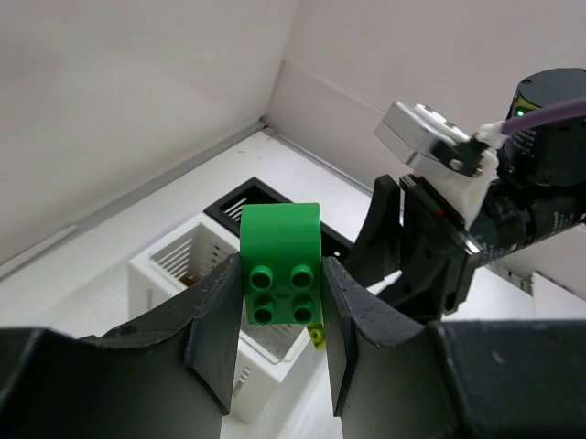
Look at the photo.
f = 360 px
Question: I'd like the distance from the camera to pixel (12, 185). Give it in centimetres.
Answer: 40.3 centimetres

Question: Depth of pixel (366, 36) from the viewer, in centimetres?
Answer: 71.7 centimetres

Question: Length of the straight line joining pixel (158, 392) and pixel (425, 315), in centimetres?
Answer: 23.4 centimetres

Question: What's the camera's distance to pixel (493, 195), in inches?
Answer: 9.8 inches

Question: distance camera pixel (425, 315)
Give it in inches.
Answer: 10.2 inches

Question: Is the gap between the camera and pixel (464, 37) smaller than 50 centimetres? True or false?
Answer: false

